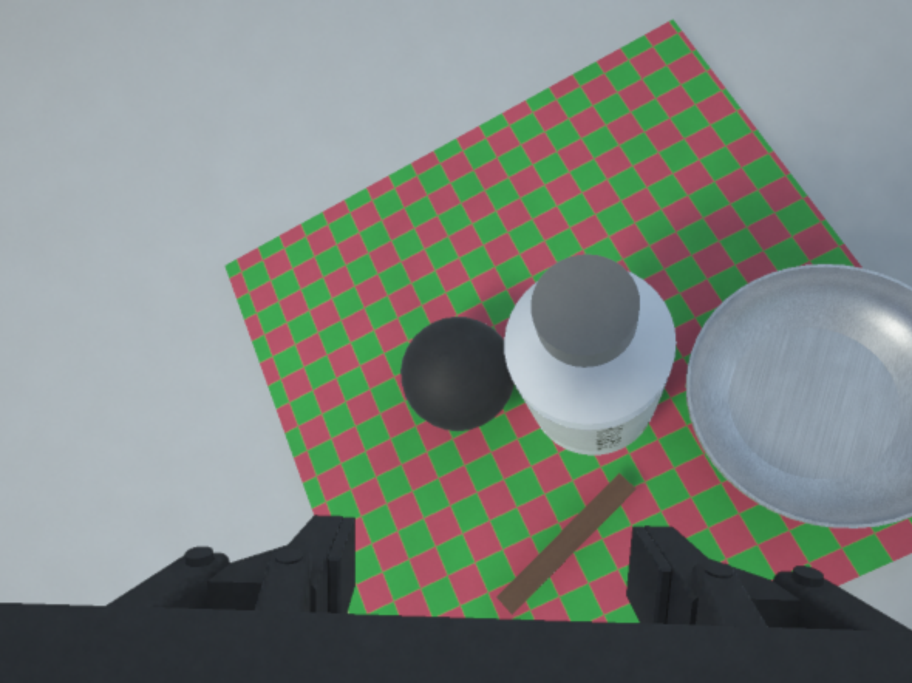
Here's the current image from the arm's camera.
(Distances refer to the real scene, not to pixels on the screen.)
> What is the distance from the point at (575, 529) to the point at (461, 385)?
7.9 cm
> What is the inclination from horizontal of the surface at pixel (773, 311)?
32°
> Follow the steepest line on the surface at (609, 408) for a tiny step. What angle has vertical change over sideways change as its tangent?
57°
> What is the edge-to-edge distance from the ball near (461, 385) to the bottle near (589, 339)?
0.4 cm
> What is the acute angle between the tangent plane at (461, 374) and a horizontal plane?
22°
